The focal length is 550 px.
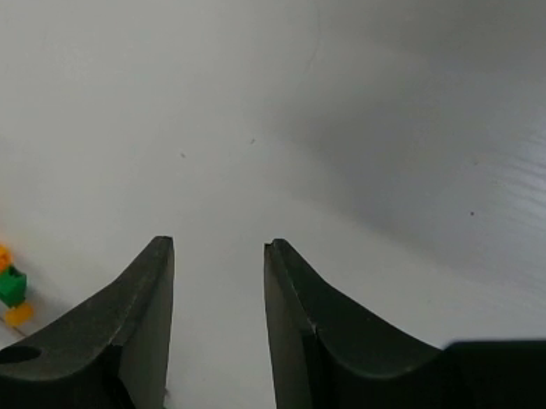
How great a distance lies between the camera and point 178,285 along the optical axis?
309 mm

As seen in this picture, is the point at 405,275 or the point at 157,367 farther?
the point at 405,275

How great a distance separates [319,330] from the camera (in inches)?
3.42

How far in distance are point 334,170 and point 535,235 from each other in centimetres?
7.4

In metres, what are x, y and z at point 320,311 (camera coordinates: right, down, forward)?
(0.008, 0.018, 0.095)

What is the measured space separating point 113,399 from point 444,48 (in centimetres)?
15.0

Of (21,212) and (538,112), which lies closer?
(538,112)

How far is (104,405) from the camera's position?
7.2cm

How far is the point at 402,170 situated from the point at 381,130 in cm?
1.7

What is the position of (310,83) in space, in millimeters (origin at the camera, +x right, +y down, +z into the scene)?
(14, -46, 208)

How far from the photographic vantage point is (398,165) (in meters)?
0.208

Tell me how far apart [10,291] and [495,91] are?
34.9cm

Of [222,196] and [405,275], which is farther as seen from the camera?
[222,196]

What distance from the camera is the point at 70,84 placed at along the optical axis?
0.272m

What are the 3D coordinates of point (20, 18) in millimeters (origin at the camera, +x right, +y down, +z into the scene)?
(-130, -95, 266)

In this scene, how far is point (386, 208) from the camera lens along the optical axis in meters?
0.220

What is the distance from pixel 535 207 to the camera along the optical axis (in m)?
0.192

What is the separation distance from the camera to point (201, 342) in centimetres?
32.4

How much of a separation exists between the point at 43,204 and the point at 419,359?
0.310 metres

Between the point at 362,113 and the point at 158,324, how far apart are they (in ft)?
0.381

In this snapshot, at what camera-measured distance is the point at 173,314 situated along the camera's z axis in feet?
1.064

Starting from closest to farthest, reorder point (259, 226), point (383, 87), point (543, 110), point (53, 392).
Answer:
point (53, 392)
point (543, 110)
point (383, 87)
point (259, 226)

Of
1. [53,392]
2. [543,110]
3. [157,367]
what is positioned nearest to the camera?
[53,392]
